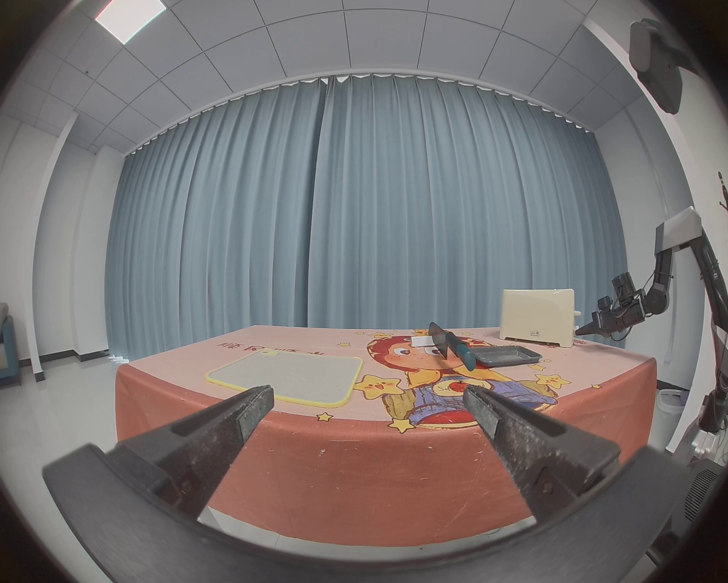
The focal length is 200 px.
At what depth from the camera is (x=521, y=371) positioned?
1.022ft

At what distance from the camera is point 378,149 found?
1.275 metres

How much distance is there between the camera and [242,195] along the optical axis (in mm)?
1326

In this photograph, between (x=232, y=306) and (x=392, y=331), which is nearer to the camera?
(x=392, y=331)

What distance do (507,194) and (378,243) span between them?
3.508 ft

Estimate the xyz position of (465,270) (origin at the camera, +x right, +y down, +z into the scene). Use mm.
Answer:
(662, -133, 1235)

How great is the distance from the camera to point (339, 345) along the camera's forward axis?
21.45 inches

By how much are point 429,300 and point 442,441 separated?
3.721ft

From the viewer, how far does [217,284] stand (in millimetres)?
1335

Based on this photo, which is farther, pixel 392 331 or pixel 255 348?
pixel 392 331

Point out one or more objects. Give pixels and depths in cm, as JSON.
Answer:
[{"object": "knife", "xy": [451, 344], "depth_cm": 36.4}, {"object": "cutting board", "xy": [288, 377], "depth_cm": 31.9}]

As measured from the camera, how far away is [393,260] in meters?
1.273

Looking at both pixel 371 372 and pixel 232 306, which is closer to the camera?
pixel 371 372

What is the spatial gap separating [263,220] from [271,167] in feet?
1.429

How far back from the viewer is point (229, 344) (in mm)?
484

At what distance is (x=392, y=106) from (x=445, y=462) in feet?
6.748

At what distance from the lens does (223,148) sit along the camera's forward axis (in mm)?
1327

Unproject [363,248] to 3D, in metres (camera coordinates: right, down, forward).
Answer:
(-0.002, -0.276, 1.296)
